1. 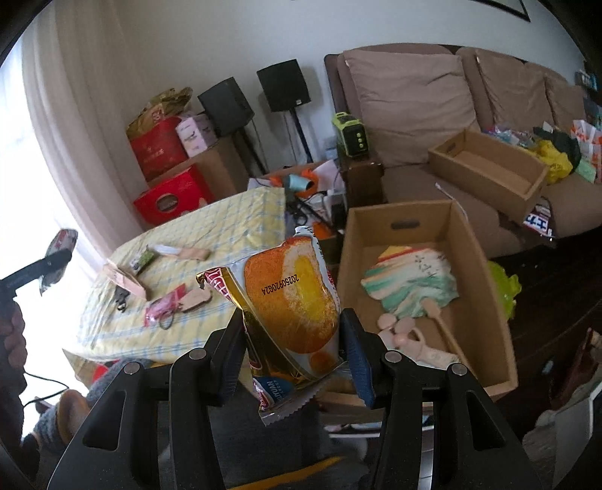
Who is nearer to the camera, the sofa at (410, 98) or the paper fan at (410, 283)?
The paper fan
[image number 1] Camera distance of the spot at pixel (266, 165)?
41.0 inches
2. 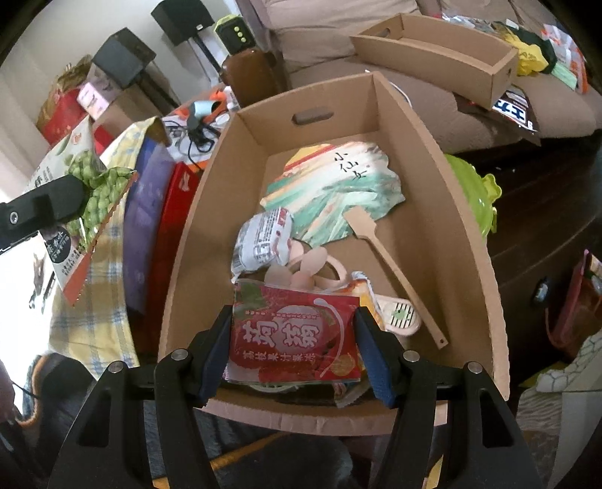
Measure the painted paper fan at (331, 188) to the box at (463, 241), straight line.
8.3 inches
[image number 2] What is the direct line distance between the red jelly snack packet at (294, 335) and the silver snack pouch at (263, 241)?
6.0 inches
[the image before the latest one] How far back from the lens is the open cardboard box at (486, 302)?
9.8 inches
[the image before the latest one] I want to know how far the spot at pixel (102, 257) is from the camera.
23.7 inches
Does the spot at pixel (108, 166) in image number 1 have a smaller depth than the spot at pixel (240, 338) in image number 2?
No
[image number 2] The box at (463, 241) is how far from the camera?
4.8 inches
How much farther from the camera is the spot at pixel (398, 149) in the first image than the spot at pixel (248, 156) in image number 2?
15.4 inches
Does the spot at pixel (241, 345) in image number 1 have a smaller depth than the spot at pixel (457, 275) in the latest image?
Yes
